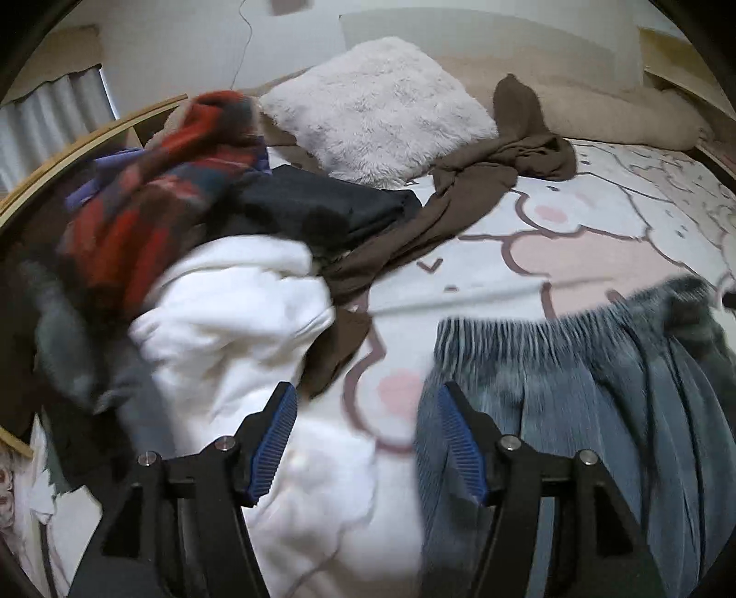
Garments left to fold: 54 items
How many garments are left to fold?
54 items
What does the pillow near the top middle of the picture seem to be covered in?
Fluffy faux fur
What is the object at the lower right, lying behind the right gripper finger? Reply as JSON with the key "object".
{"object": "grey-blue garment with an elastic waistband"}
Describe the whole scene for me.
A two-fingered gripper is held over a bed with a cartoon-patterned cover in white, pink and brown. Clothes in several colours are piled on the left, with more lying across the middle and right. A pale pillow sits near the head of the bed, and a curtain is visible at the far left.
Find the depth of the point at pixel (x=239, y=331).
0.156 m
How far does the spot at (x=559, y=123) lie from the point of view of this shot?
0.458 m
